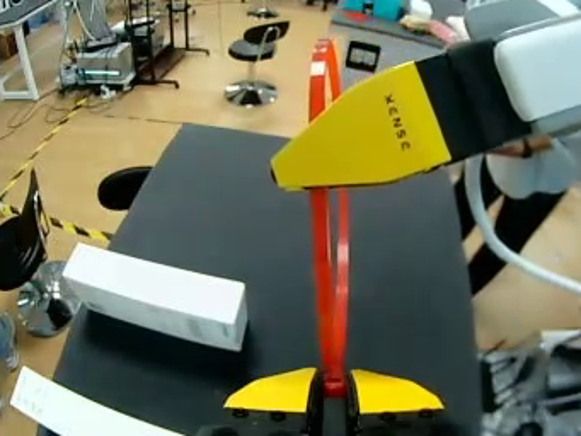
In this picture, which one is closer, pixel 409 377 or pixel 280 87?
pixel 409 377

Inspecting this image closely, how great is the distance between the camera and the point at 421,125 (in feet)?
0.260

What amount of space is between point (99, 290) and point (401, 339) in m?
0.473

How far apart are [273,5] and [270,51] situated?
97.04 inches

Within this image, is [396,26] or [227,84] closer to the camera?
[396,26]

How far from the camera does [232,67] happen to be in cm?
275.5

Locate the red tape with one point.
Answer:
[327,256]

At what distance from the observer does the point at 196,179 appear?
2.493 ft

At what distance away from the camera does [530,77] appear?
0.063 meters

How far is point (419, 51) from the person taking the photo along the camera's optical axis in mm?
1516

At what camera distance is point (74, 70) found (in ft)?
7.654

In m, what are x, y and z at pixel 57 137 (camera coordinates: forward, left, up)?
(2.051, 1.614, 0.536)

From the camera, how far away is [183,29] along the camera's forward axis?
3.141 m

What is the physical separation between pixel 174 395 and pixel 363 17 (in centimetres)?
176.7

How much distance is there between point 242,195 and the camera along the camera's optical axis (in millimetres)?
740

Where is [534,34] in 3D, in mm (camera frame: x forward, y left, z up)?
(61, -54, 43)

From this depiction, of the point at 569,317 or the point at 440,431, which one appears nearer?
the point at 440,431

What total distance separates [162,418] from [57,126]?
2.425m
